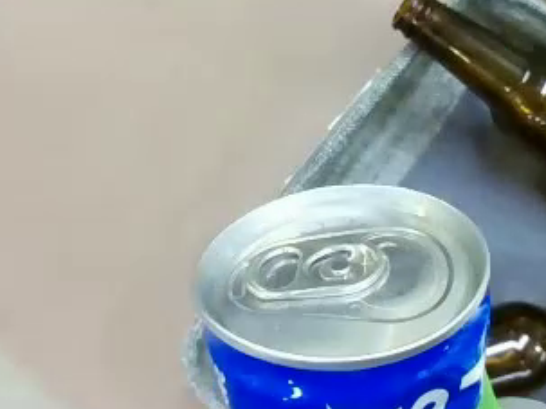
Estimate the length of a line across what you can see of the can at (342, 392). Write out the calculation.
Real span ~ 4.4 cm
Edge pixels: (224, 392), (478, 392)
Span in pixels = 478 - 224 = 254 px
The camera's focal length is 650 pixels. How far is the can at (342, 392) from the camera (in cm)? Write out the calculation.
Depth = focal length * real span / span in pixels = 650 * 4.4 / 254 = 11.3 cm
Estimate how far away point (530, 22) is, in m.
0.362
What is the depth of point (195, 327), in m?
0.375
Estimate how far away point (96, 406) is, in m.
0.385
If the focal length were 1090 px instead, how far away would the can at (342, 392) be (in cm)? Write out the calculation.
Depth = focal length * real span / span in pixels = 1090 * 4.4 / 254 = 18.9 cm
